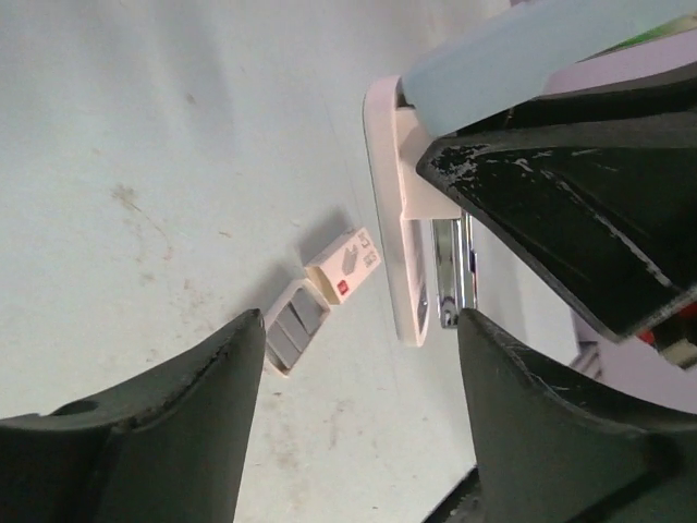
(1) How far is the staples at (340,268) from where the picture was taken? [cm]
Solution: about 31.0cm
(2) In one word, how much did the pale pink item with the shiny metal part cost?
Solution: Unknown
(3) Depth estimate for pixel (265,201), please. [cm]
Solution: about 29.2cm
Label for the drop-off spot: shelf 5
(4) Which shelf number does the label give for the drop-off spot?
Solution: Shelf 5
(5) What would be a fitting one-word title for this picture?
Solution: Stationery
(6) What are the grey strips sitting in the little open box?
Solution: Strips of staples
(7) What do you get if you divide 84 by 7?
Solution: Dividing 84 by 7 gives 12.
